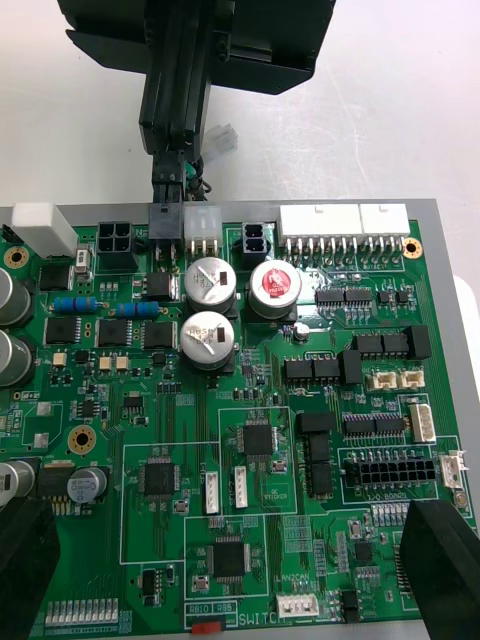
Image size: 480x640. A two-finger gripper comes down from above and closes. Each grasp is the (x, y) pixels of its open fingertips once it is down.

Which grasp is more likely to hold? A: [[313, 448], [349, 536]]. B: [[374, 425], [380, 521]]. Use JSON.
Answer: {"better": "B", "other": "slips"}

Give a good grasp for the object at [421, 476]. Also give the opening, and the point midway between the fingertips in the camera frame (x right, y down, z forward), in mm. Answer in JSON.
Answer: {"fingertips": [[379, 423], [393, 524]], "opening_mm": 32, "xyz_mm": [50, 50, 130]}

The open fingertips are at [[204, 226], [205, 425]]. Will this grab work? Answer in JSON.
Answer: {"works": true}

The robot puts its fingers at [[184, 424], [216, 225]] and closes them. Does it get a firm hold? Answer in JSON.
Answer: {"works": true}

